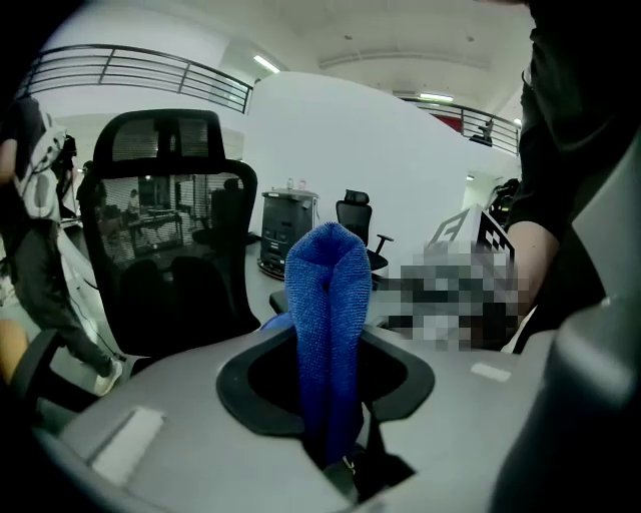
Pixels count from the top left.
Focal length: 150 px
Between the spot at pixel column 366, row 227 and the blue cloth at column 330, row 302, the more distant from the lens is the spot at pixel column 366, row 227.
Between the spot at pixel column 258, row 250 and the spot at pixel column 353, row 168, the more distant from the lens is the spot at pixel column 258, row 250.
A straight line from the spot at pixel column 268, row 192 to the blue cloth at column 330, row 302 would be 1.65 metres long.
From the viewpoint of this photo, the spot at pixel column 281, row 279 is 1.70 metres away.
